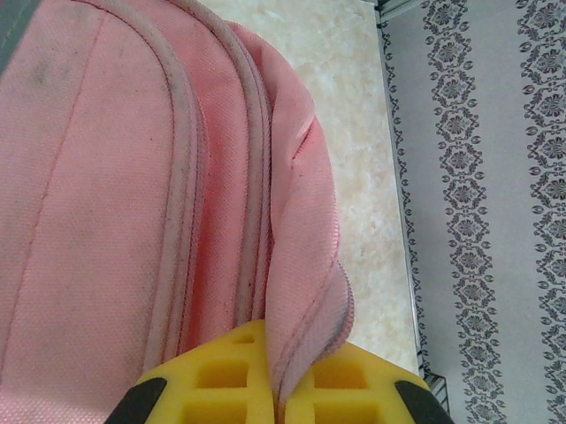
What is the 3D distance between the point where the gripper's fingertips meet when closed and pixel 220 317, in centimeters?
1.9

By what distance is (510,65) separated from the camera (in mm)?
512

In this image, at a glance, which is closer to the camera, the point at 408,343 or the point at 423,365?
the point at 408,343

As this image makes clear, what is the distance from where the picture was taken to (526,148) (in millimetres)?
518

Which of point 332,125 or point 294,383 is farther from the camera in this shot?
point 332,125

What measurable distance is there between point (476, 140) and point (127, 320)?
2.016 ft

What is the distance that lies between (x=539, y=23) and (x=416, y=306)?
516mm

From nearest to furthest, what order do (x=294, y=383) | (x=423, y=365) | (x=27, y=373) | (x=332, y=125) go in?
(x=294, y=383), (x=27, y=373), (x=332, y=125), (x=423, y=365)

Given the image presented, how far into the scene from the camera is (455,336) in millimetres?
661

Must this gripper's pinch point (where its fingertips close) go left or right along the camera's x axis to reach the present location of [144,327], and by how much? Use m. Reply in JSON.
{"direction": "left", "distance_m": 0.040}

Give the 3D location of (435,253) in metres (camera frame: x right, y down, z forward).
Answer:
(0.301, 0.073, 0.659)

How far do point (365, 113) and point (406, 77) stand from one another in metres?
0.16

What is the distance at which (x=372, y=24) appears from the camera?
1.826ft

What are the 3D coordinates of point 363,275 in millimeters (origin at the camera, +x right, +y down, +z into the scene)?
(133, 92, 533)

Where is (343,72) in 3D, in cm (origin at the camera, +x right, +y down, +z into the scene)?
(9.7, -20.9, 50.8)

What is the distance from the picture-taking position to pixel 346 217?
1.664 feet

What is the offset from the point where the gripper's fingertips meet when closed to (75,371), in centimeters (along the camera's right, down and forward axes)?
(-5.8, 1.0, 0.4)

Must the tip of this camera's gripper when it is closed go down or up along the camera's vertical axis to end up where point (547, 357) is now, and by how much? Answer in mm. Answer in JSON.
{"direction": "down", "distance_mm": 195}

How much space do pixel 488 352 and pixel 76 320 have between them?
2.345 ft

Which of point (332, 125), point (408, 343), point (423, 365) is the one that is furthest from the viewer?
point (423, 365)

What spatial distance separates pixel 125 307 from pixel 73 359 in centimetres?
1.9

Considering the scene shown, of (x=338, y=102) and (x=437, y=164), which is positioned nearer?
(x=338, y=102)

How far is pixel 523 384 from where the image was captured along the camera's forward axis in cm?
59.0

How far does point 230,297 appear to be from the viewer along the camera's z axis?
0.10 metres

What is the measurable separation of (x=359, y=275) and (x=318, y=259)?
1.563 ft

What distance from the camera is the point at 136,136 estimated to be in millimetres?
120

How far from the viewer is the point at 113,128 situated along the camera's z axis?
12.3cm
